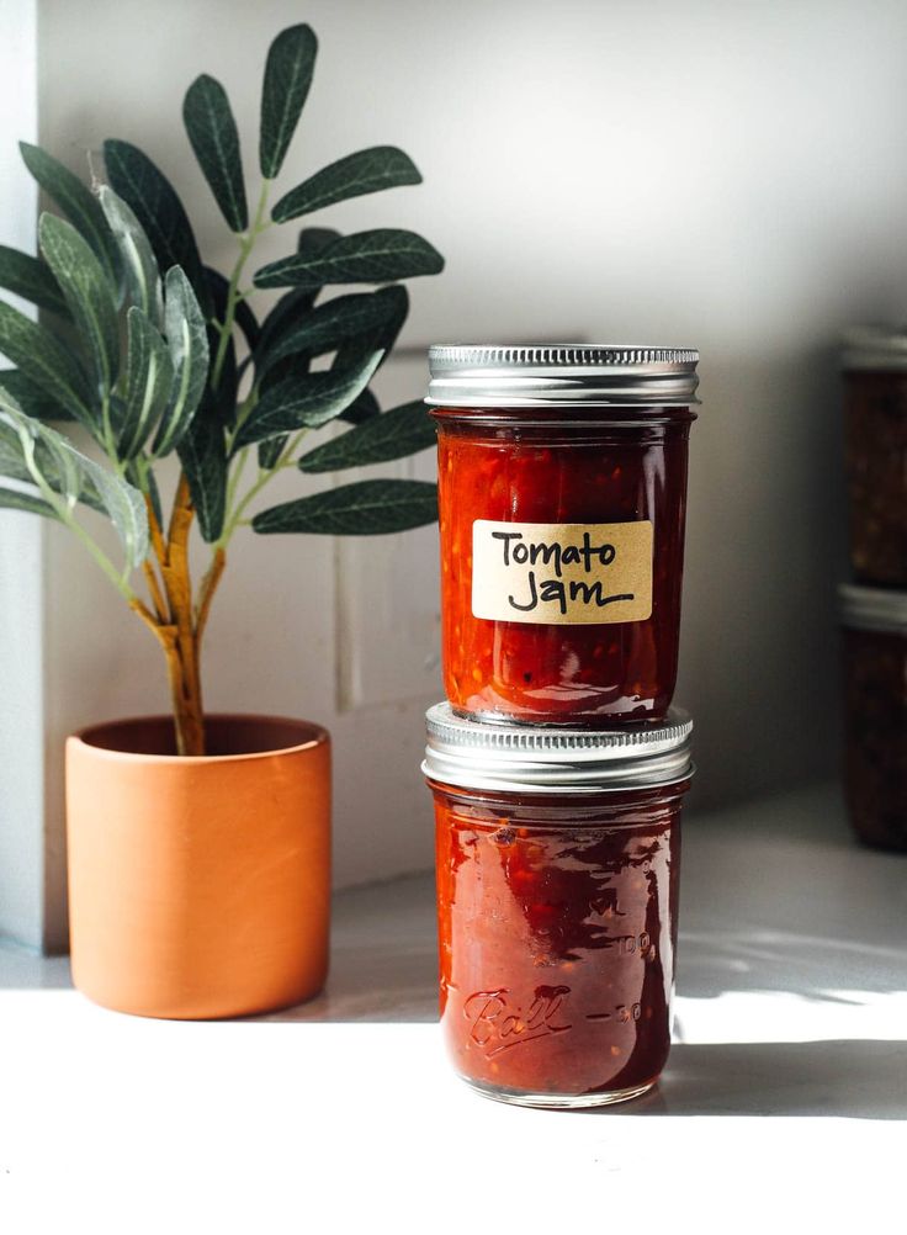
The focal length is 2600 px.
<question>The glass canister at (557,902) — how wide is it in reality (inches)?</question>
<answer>Somewhere near 2.5 inches.</answer>
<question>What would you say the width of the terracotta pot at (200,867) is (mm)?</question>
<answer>It's about 76 millimetres across.</answer>
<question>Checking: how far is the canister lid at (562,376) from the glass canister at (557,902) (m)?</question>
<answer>Somewhere around 0.137 metres.</answer>
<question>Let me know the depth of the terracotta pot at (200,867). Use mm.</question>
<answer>The depth is 752 millimetres.</answer>
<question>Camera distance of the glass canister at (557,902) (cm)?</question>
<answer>Close to 67.9 centimetres.</answer>
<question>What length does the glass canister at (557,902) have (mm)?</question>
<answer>About 100 millimetres.</answer>
